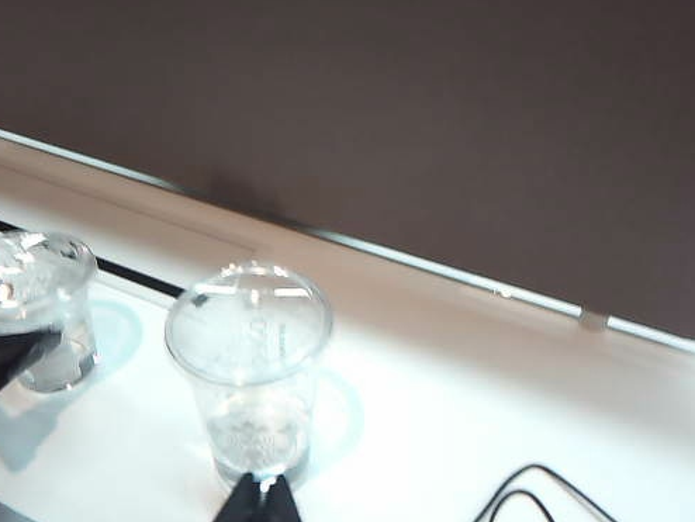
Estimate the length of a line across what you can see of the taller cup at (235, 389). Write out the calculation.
True span ≈ 14.7 cm
Edge pixels: (219, 475), (261, 262)
Span in the image = √((261 − 219)² + (475 − 262)²) = 217 px
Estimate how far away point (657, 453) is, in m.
0.464
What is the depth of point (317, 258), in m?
0.637
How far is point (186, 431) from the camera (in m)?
0.479
